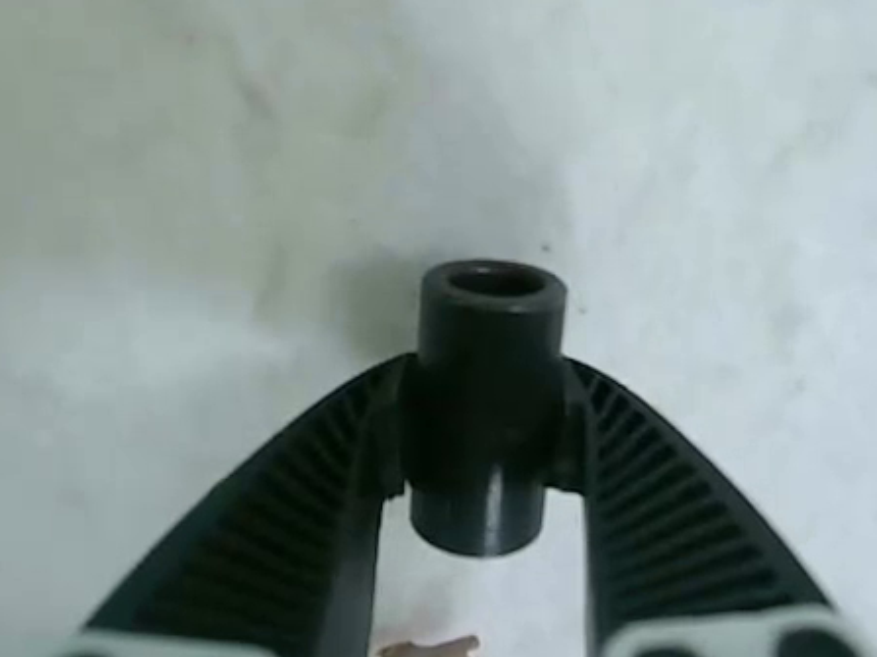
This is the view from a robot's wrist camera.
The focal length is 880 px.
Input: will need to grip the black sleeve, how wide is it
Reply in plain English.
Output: 2.1 cm, roughly.
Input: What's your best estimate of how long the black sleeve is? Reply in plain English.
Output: It measures roughly 3.9 cm.
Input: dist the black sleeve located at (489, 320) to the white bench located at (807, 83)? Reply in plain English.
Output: My estimate is 5.4 cm.
